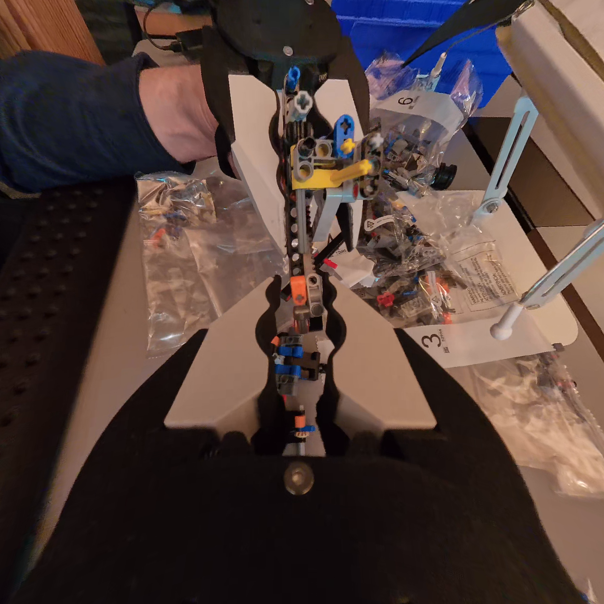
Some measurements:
- Is pixel 372,346 more distant from the camera than 5 centimetres?
[A] Yes [B] No
- A
- Work out how far pixel 458,252 is from pixel 372,346.
[A] 26 centimetres [B] 18 centimetres
- A
- Camera-to-pixel 589,129 range?
[A] 9 centimetres [B] 14 centimetres
- B
- Compared to pixel 247,36, how much farther from the lens is pixel 545,381?
[A] 3 centimetres [B] 16 centimetres [C] 5 centimetres [D] 9 centimetres
- D
- Say the depth of pixel 470,117.
[A] 197 centimetres [B] 45 centimetres [C] 94 centimetres
- B
- Pixel 458,252 is how far from the camera?
[A] 15 centimetres [B] 28 centimetres
- B
- Depth to pixel 232,358, please.
[A] 27 centimetres [B] 15 centimetres [C] 8 centimetres
- C
